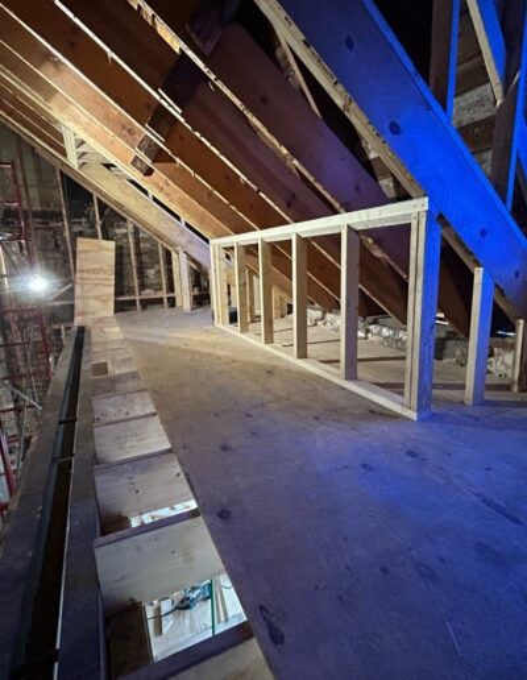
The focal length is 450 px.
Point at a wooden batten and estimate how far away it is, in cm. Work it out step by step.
Pixel: (420, 312)
Edge pixels: (418, 415), (426, 215)
Size in the image = √((426 - 418)² + (415 - 215)²) = 200 px
Real size ≈ 114.4 cm
Distance from the camera = focal length · real size / size in the image = 450 · 114.4 / 200 = 257.4 cm
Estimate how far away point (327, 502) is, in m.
1.86
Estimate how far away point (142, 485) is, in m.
1.98
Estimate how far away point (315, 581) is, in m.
1.50
